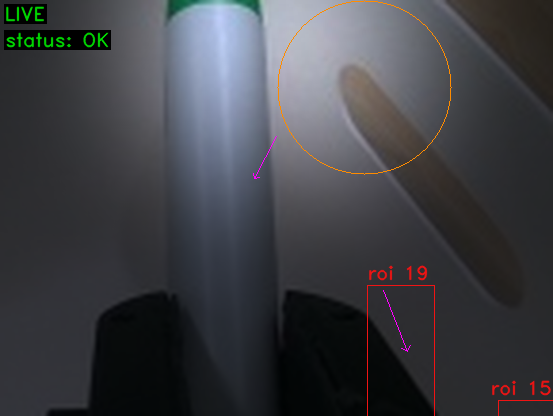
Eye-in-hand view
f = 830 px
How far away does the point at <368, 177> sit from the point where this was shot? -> It's roughly 257 millimetres from the lens.
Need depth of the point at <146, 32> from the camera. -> Somewhere near 261 millimetres.
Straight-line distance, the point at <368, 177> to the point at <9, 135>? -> ~112 millimetres
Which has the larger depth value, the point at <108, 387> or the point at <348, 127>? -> The point at <348, 127> is the farther one.
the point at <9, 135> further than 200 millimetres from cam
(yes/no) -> Yes.
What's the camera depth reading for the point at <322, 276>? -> Around 299 millimetres.
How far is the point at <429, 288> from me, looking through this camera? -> Roughly 248 millimetres.
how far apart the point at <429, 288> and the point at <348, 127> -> Roughly 53 millimetres in a straight line.
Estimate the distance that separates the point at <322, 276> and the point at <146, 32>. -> About 104 millimetres.
